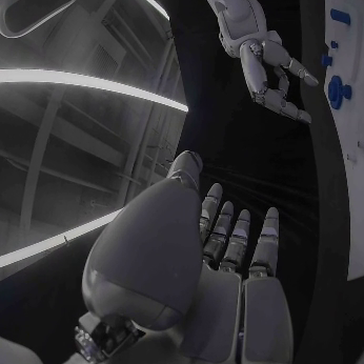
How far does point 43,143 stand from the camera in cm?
139.0

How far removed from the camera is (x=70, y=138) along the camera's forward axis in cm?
171.1

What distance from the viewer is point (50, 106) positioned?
4.493ft

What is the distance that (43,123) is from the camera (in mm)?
1339

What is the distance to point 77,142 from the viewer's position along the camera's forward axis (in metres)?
1.811

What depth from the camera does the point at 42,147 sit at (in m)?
1.388

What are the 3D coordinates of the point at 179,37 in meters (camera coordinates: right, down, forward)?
(0.002, -1.282, 1.263)

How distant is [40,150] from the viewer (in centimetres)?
137.0

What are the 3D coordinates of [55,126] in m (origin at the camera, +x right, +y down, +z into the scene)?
(-1.862, -0.644, 1.506)

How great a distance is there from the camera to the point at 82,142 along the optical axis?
6.154ft

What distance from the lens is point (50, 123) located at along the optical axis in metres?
1.421
